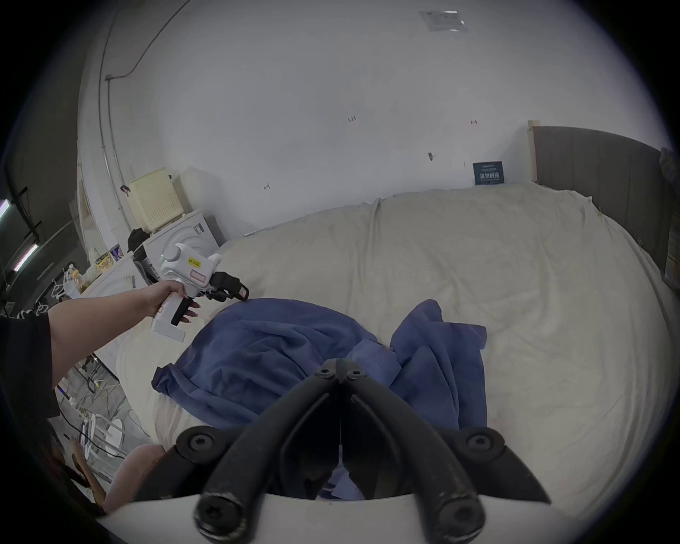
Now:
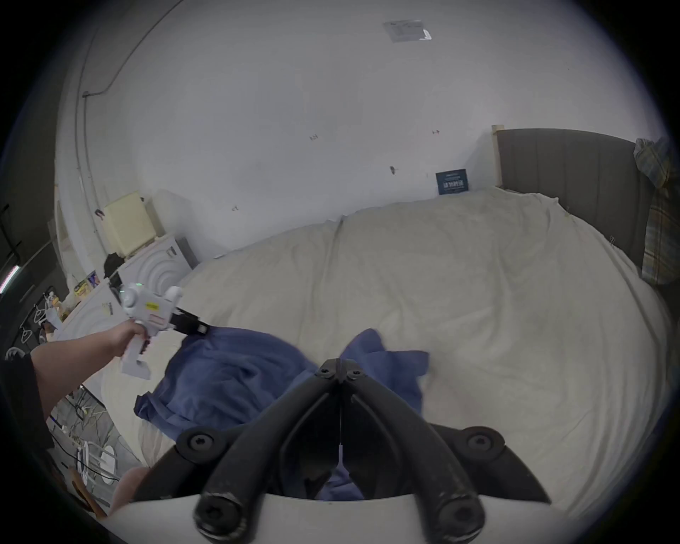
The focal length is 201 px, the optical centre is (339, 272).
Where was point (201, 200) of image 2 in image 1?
[232, 178]
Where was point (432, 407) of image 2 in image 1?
[491, 379]
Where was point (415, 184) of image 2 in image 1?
[452, 173]
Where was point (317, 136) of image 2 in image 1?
[356, 118]
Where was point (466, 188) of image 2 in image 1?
[502, 181]
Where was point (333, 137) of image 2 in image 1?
[372, 120]
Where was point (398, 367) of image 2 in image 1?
[461, 338]
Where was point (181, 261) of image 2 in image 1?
[208, 238]
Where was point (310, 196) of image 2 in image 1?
[346, 177]
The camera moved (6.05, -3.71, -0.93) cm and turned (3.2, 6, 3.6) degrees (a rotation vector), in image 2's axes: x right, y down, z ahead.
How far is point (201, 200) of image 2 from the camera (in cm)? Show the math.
In image 1: (232, 178)
Lens distortion: too large to triangulate
Depth by eye ≈ 115.3 cm
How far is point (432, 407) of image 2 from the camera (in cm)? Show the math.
In image 1: (491, 379)
Lens distortion: too large to triangulate
Depth by eye ≈ 19.6 cm
